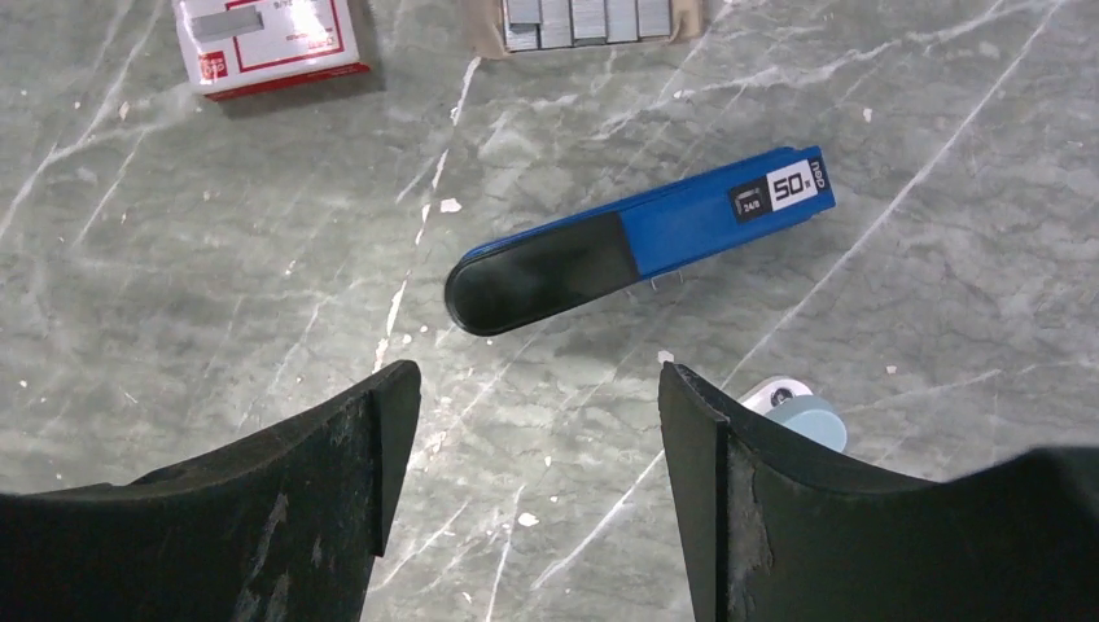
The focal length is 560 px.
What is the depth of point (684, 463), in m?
0.12
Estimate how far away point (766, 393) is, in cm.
23.6
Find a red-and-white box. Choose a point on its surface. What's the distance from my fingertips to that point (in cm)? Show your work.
Where the fingertips would meet: at (537, 379), depth ~ 14.9 cm
Red-and-white box: at (261, 46), depth ~ 21.8 cm
Forward = object depth - fingertip depth = 21.8 - 14.9 = 6.9 cm
Right of the fingertips ~ -11.1 cm
Down from the fingertips ~ -12.1 cm
Straight-line distance = sqrt(forward**2 + right**2 + down**2) = sqrt(6.9**2 + (-11.1)**2 + (-12.1)**2) = 17.8 cm
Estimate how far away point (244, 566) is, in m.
0.07
